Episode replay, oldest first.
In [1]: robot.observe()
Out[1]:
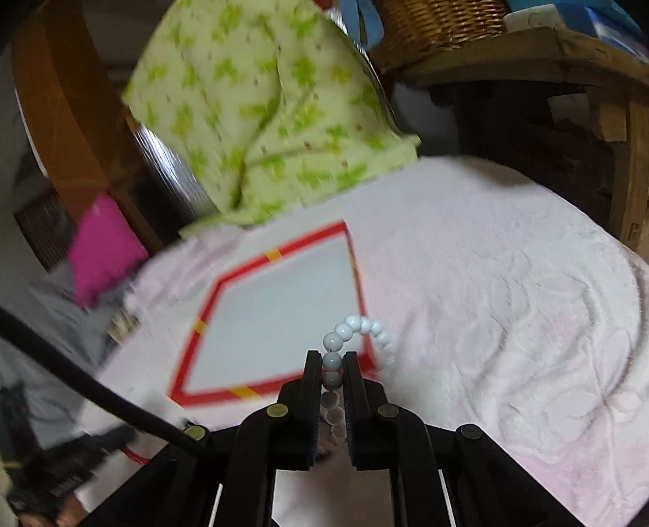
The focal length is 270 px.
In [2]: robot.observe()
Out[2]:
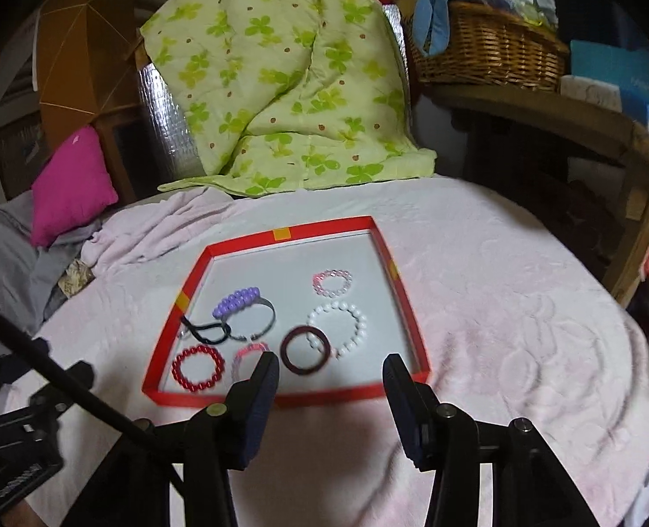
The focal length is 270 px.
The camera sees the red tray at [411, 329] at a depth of 23.8 centimeters.
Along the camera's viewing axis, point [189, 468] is 4.7 centimeters out.
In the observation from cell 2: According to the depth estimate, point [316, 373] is 22.7 centimeters from the camera.
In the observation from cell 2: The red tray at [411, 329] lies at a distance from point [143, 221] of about 64.4 centimeters.
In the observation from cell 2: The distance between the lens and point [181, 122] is 83.6 centimeters.
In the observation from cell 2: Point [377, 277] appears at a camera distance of 32.2 centimeters.
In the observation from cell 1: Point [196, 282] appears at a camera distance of 65.9 centimeters.
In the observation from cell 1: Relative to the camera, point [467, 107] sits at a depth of 78.4 centimeters.
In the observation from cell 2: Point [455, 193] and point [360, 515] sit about 57.7 centimeters from each other.
